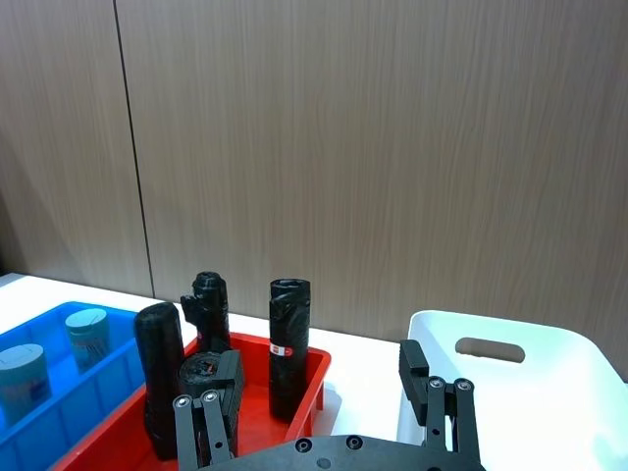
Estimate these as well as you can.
**Estimate the camera's range to the surface at [383, 423]. Use centimetres.**
around 45.6 cm

**Camera-to-surface at [340, 179] range? Use centimetres.**
around 56.7 cm

**What's the distance from my viewpoint to the surface at [521, 106]? Use centimetres.**
around 46.9 cm

**Depth comparison between the surface at [65, 423] and the surface at [458, 135]: which is farther?**
the surface at [458, 135]

